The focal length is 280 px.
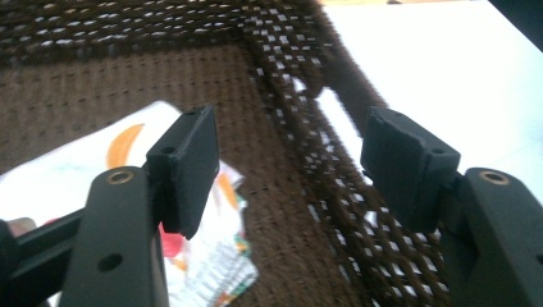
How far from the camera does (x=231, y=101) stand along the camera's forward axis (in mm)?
268

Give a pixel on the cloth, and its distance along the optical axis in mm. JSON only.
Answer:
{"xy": [58, 175], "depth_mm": 186}

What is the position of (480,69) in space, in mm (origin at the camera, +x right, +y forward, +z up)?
(337, 443, 135)

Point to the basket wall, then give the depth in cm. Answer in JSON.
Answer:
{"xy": [301, 77], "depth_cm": 22.1}

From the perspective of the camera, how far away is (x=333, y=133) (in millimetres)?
210

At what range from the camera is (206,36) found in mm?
298

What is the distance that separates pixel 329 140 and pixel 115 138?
0.536 ft

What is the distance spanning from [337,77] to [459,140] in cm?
24.4

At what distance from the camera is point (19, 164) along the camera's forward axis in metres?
0.196

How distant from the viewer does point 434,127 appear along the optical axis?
0.340m

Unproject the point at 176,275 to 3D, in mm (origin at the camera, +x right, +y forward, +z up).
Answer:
(-59, 170, -75)

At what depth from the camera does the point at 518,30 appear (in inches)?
23.00

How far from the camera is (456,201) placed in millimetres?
75

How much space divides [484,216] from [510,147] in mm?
404

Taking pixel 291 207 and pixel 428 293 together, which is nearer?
pixel 428 293

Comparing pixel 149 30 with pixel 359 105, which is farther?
pixel 149 30

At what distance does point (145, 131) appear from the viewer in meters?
0.220

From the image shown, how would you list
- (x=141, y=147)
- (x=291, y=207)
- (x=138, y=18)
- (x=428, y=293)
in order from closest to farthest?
1. (x=428, y=293)
2. (x=141, y=147)
3. (x=291, y=207)
4. (x=138, y=18)

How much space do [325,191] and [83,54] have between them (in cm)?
24.7
